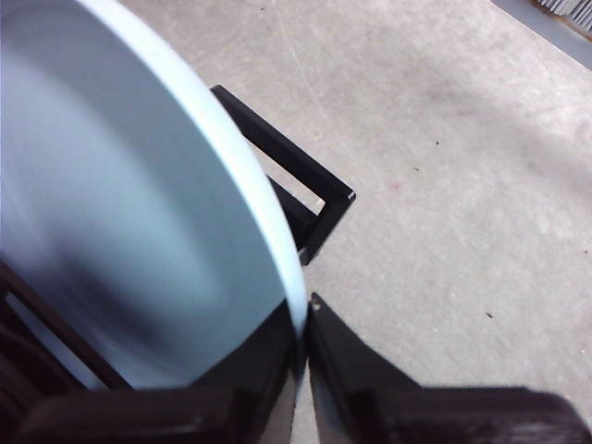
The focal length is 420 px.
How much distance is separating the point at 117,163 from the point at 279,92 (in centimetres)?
29.2

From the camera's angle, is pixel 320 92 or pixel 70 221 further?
pixel 320 92

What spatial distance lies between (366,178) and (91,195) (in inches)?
10.53

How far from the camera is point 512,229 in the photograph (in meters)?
0.40

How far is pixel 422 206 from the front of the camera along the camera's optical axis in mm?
380

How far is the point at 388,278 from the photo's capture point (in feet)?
1.07

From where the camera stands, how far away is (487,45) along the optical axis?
0.57 metres

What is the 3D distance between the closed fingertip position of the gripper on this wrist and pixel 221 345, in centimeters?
3.9

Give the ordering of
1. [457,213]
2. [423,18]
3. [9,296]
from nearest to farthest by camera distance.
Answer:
[9,296] → [457,213] → [423,18]

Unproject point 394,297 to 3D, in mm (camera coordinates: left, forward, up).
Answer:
(-70, 320, -57)

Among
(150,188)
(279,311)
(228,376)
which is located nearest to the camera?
(228,376)

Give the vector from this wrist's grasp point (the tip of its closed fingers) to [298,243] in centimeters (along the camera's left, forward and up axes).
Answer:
(0.3, 16.2, 1.2)

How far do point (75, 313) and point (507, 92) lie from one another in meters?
0.53

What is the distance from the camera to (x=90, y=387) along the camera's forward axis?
0.598ft

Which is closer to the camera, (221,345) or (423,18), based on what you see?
(221,345)

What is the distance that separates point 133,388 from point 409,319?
202mm

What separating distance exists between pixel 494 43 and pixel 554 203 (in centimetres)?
27.1

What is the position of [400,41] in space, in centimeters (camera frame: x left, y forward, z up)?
(-11.9, 51.6, 22.2)

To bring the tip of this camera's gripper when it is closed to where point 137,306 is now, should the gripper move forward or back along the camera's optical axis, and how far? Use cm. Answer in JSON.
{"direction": "forward", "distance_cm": 3.2}

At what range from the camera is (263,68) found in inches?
16.41

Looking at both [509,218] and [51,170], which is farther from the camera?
[509,218]

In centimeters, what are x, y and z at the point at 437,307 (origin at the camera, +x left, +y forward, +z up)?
(-10.4, 32.7, -6.6)

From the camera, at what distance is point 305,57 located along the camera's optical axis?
1.460ft

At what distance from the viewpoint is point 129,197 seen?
0.14 m

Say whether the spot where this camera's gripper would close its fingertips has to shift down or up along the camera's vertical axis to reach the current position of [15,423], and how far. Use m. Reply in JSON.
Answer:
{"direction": "down", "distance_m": 0.058}

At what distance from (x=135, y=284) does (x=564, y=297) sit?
364mm

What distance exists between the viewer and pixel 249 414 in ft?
0.22
